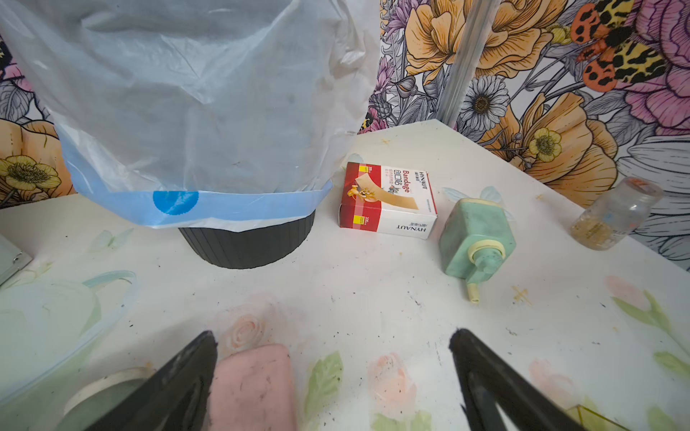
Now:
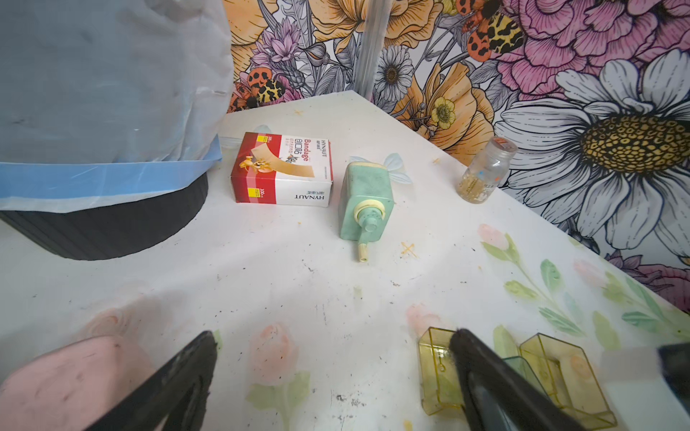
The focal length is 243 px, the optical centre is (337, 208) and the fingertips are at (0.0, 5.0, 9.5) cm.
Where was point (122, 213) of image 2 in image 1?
[267, 233]
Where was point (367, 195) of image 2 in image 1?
[485, 235]
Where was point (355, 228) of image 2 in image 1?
[464, 266]
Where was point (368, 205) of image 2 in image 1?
[487, 246]
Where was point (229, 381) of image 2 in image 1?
[353, 405]
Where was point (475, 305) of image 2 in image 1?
[615, 374]
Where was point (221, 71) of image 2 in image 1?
[356, 115]
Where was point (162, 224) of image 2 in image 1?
[286, 243]
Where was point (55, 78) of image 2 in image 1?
[263, 131]
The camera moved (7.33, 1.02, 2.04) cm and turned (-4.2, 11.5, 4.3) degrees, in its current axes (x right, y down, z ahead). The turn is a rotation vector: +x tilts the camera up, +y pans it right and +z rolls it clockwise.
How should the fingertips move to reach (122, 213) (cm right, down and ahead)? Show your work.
Match in image 1: (267, 233)
Lens distortion: small
Without the rotation = (267, 233) rotated by (4.2, -11.5, -4.3) degrees = (212, 224)
Parallax in x = 212 - 122 = 90 px
Pixels from centre = 212 - 337 = -125 px
Depth = (focal length · move right - pixels from centre · move ahead) / parallax = (243 · 7.33 - (-125) · 2.04) / 90 = (1781.19 - (-255)) / 90 = 2036.19 / 90 = 22.6 cm
Right of the camera = (x - centre x) · depth / focal length = (122 - 337) · 22.6 / 243 = -20.0 cm
Down from the camera = (y - centre y) · depth / focal length = (213 - 208) · 22.6 / 243 = 0.5 cm
Offset = (right, down, depth) - fingertips = (-20.0, 0.5, 22.6) - (0.0, 5.0, 9.5) = (-20.0, -4.5, 13.1) cm
Between the fingers? no
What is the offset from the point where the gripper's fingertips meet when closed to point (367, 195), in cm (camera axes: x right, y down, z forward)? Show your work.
Match in image 1: (485, 235)
Lens distortion: small
Without the rotation = (485, 235) rotated by (4.2, -11.5, -4.3) degrees = (425, 207)
Parallax in x = 425 - 367 = 58 px
Pixels from centre = 425 - 337 = 88 px
Depth = (focal length · move right - pixels from centre · move ahead) / parallax = (243 · 7.33 - 88 · 2.04) / 58 = (1781.19 - 179.52) / 58 = 1601.67 / 58 = 27.6 cm
Right of the camera = (x - centre x) · depth / focal length = (367 - 337) · 27.6 / 243 = 3.4 cm
Down from the camera = (y - centre y) · depth / focal length = (195 - 208) · 27.6 / 243 = -1.5 cm
Offset = (right, down, depth) - fingertips = (3.4, -1.5, 27.6) - (0.0, 5.0, 9.5) = (3.4, -6.5, 18.1) cm
Between the fingers? no
